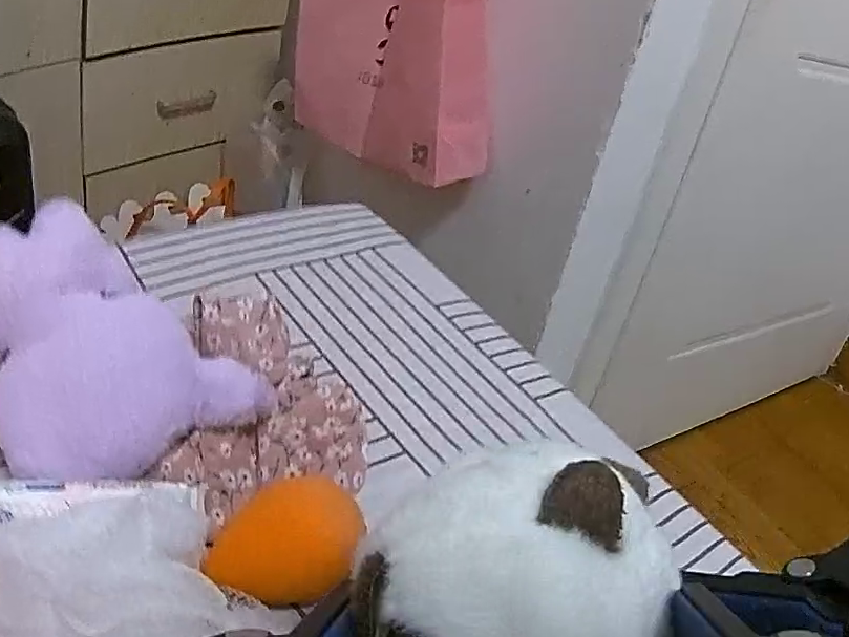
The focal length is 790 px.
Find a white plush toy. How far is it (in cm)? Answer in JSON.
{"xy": [518, 621], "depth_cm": 12.8}
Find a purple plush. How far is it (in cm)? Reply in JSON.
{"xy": [88, 369], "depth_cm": 22.1}
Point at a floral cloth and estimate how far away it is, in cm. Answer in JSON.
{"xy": [288, 422], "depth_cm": 26.7}
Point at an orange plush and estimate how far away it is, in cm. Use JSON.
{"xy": [288, 543], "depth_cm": 22.1}
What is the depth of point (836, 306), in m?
1.51
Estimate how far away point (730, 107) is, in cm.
85.1
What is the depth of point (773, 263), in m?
1.19
